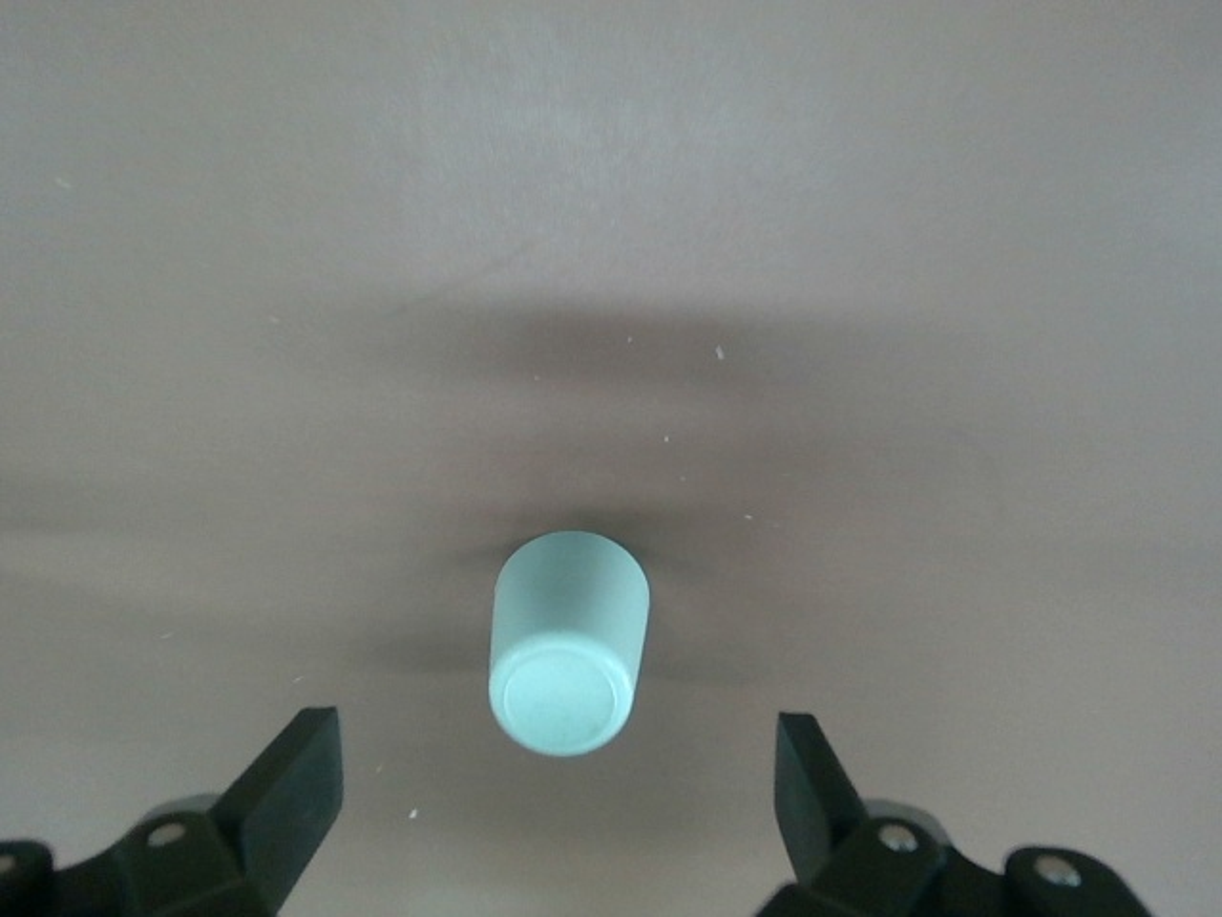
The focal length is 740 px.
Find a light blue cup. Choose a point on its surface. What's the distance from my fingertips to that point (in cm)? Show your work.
Where the fingertips would meet: pixel (567, 730), depth: about 16.4 cm
Light blue cup: pixel (569, 606), depth: about 29.7 cm
Ahead = object depth - fingertip depth = 29.7 - 16.4 = 13.3 cm
Right of the fingertips: about -0.8 cm
Down from the fingertips: about -0.2 cm
Total distance = sqrt(ahead^2 + right^2 + down^2) = sqrt(13.3^2 + (-0.8)^2 + (-0.2)^2) = 13.3 cm
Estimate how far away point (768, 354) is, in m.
0.328
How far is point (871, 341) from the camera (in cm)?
32.6
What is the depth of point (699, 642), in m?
0.371
